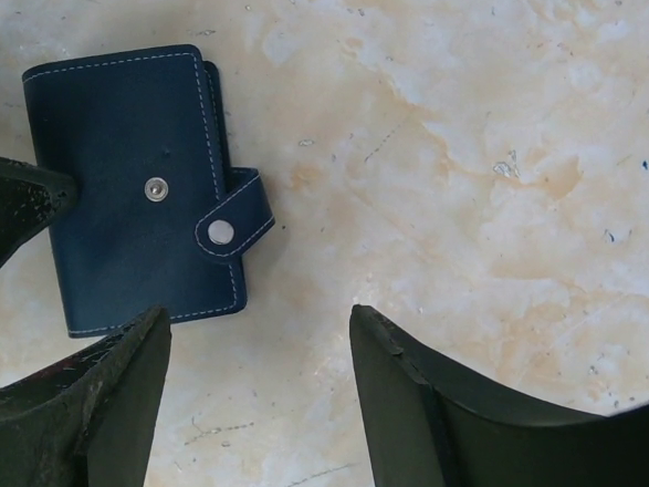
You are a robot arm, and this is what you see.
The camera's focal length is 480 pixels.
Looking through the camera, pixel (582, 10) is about 21.4cm away.
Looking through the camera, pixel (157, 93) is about 17.3cm away.
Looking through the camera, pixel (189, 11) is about 19.1cm away.
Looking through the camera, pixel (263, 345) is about 20.9cm away.
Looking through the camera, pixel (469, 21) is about 20.8cm away.
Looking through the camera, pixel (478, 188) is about 21.5cm away.
